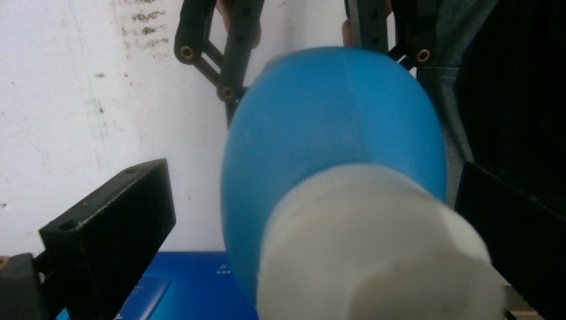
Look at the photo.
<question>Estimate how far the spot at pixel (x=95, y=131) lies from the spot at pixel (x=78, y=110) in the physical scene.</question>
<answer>2.4 centimetres</answer>
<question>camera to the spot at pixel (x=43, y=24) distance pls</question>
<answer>24.6 centimetres</answer>
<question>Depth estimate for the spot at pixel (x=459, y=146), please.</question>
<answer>37.5 centimetres</answer>
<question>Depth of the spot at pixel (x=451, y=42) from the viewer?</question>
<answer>35.7 centimetres</answer>
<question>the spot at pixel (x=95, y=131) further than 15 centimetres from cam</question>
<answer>Yes</answer>
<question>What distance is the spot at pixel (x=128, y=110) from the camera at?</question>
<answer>26.9 centimetres</answer>
